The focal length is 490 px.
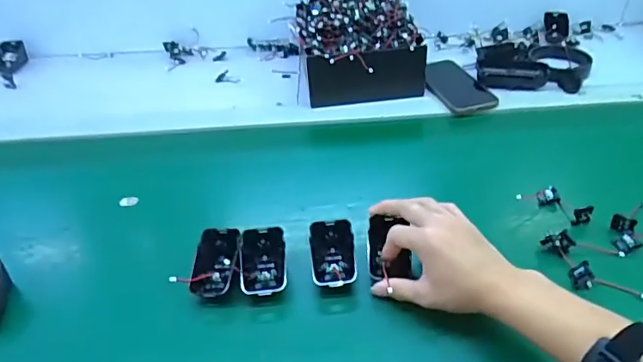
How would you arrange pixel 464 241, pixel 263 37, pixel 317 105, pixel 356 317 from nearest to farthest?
pixel 464 241, pixel 356 317, pixel 317 105, pixel 263 37

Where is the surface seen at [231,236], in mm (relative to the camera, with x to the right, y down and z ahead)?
(-91, 56, 500)

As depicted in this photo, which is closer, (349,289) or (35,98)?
(349,289)

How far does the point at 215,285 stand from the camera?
0.50 meters

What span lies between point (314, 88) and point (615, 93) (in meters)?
0.48

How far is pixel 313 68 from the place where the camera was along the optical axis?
0.71 m

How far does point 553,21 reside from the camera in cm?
88.4

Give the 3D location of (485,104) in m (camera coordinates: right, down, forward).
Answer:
(0.248, -0.116, 0.722)

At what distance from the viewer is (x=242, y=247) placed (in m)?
0.50

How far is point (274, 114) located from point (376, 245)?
0.34 m

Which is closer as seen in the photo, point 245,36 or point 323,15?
point 323,15

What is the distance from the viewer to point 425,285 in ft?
1.42

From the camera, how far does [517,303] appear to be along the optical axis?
0.38m

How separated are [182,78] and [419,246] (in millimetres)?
580

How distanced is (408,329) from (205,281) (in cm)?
20.8

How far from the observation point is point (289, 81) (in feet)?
2.68

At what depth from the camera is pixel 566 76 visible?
76.3cm

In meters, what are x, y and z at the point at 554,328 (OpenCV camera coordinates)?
(0.174, 0.109, 0.356)

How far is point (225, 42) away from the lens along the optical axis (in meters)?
0.93

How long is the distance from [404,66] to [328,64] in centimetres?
11.2

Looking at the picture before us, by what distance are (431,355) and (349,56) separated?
41.1cm

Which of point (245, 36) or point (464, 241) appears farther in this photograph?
point (245, 36)

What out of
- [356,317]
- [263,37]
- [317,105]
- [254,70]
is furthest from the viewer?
[263,37]
